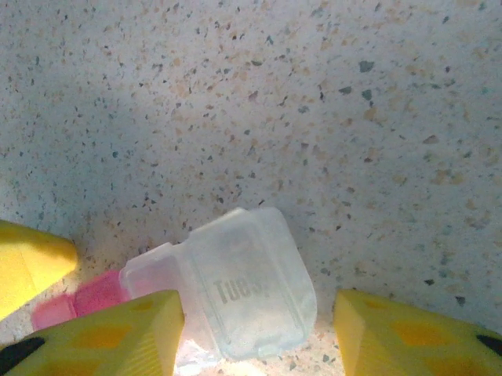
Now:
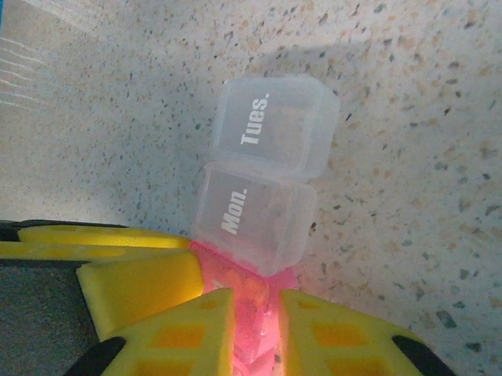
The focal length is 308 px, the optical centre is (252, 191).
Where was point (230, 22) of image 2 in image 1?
[160, 52]
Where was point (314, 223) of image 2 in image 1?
hidden
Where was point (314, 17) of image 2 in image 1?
[245, 89]
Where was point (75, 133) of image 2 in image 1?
out of view
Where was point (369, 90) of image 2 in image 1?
[282, 184]
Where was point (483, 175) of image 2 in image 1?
[352, 287]
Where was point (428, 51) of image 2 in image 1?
[334, 168]
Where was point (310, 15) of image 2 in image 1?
[241, 85]
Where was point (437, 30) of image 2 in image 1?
[344, 153]
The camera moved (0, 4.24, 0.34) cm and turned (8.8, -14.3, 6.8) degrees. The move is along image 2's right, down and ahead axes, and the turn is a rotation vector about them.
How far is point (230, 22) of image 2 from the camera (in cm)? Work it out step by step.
In image 1: (160, 52)
Lens distortion: small
Corrected for the turn = (160, 52) rotated by (-8.8, 14.3, -6.8) degrees = (230, 117)
Disparity in y = 117 - 22 = 95 px
Pixels from centre = 117 - 191 = -74 px
Depth = (focal length × move down - pixels from centre × move ahead) / disparity = (308 × 4.24 - (-74) × 0.34) / 95 = (1305.92 - (-25.16)) / 95 = 1331.08 / 95 = 14.0 cm
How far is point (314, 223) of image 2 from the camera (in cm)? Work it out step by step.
In image 1: hidden, so can't triangulate
Estimated depth ≈ 10.5 cm
